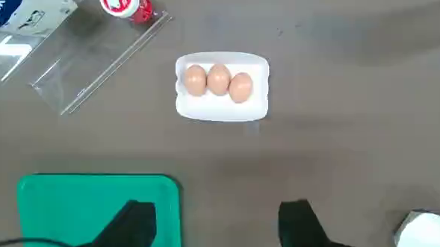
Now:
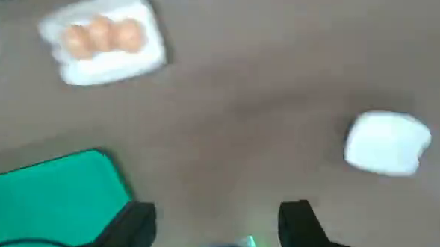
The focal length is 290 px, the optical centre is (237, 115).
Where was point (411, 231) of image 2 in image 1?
out of view
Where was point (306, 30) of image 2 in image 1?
[387, 125]
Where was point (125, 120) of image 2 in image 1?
[204, 157]
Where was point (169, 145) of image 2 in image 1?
[234, 191]
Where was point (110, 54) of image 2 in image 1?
[218, 97]
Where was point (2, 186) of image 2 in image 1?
[64, 186]
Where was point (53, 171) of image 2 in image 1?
[118, 185]
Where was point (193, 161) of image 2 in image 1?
[250, 212]
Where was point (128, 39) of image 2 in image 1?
[238, 90]
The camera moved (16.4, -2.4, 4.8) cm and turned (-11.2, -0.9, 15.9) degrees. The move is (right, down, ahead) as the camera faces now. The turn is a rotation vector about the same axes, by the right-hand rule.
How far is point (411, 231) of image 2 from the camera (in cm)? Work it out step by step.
Match in image 1: out of view, so can't triangulate
Estimated depth: about 66.8 cm
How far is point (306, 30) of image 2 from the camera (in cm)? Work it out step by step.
Match in image 1: (387, 125)
Lens distortion: small
Corrected for the turn = (387, 125) rotated by (11.2, 0.9, -15.9) degrees = (386, 24)
Shift in x = 386 - 306 = 80 px
Pixels from centre = 386 - 237 = 149 px
Depth = (focal length * move right - pixels from centre * move ahead) / shift = (290 * 16.4 - 149 * 4.8) / 80 = (4756 - 715.2) / 80 = 4040.8 / 80 = 50.5 cm
